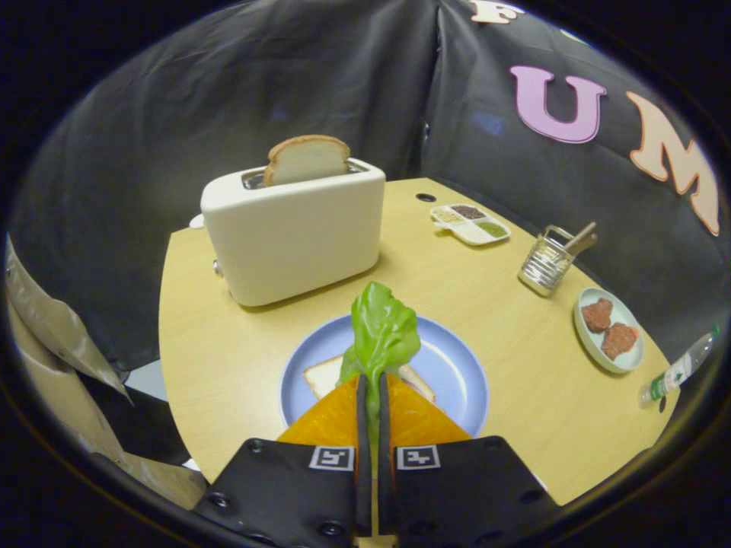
Calculate the distance from the surface at [435, 170] to the surface at [505, 330]. Answer: 725 millimetres.
How far from the surface at [454, 291] is the surface at [543, 381]? Answer: 201 millimetres.
i need the depth for the surface at [543, 381] Answer: 231 millimetres.
Order the surface at [505, 330] and the surface at [500, 169] by distance to the camera: which is closest? Answer: The surface at [505, 330].
Depth estimate for the surface at [410, 234], please. Answer: 471 millimetres.
